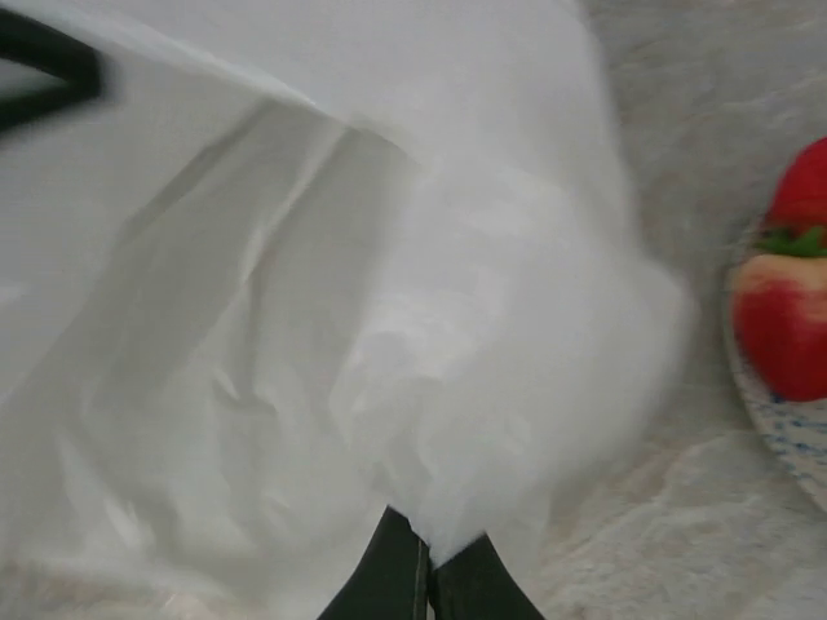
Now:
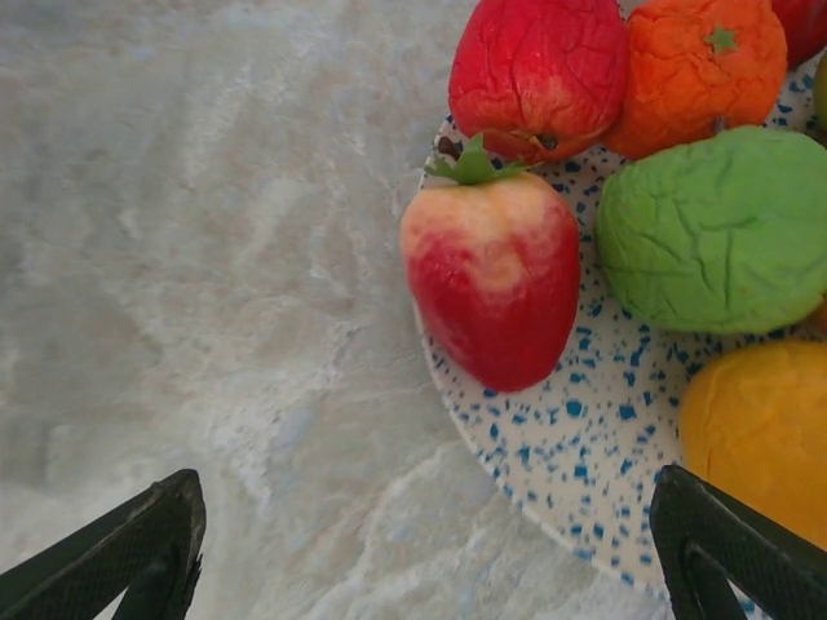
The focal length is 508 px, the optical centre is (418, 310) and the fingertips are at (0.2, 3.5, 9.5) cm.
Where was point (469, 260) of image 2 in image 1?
[798, 299]
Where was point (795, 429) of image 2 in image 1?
out of view
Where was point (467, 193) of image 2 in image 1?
[798, 260]
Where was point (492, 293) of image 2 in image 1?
[811, 323]
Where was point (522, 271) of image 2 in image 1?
out of view
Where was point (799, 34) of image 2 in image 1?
out of view
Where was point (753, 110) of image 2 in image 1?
out of view
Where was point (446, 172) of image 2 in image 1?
[777, 247]
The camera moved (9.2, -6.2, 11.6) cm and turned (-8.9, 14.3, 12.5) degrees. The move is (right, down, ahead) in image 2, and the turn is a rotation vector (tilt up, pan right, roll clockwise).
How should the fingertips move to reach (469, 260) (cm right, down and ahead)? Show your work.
Match in image 1: (798, 299)
Lens distortion: small
Without the rotation = (798, 299) rotated by (8.9, -14.3, -12.5) degrees = (618, 165)
Shift in x = 618 − 469 = 149 px
Pixels from centre = 618 − 418 = 200 px
Depth = (focal length × move right − pixels from centre × move ahead) ÷ shift = (508 × 9.2 − 200 × 11.6) ÷ 149 = (4673.6 − 2320) ÷ 149 = 2353.6 ÷ 149 = 15.8 cm
Right of the camera = (x − centre x) × depth ÷ focal length = (469 − 418) × 15.8 ÷ 508 = 1.6 cm
Down from the camera = (y − centre y) × depth ÷ focal length = (260 − 310) × 15.8 ÷ 508 = -1.6 cm
From the fingertips = (right, down, depth) − fingertips = (1.6, -1.6, 15.8) − (0.2, 3.5, 9.5) = (1.4, -5.1, 6.3) cm
Would closing now pinch that exact spot? no
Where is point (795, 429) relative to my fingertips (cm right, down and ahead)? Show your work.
Match in image 1: out of view, so can't triangulate
Depth by eye ≈ 13.7 cm
Right of the camera ≈ 10.3 cm
Down from the camera ≈ 3.3 cm
From the fingertips = (right, down, depth) − fingertips = (10.3, 3.3, 13.7) − (0.2, 3.5, 9.5) = (10.1, -0.2, 4.2) cm
Would closing now pinch that exact spot? no
